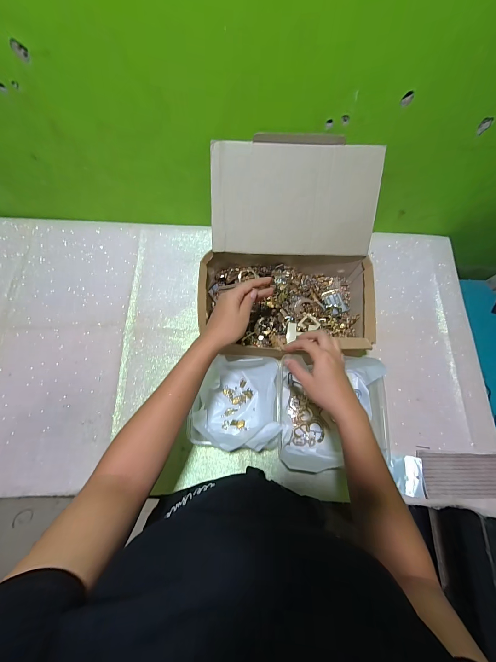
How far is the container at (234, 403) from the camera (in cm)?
52.8
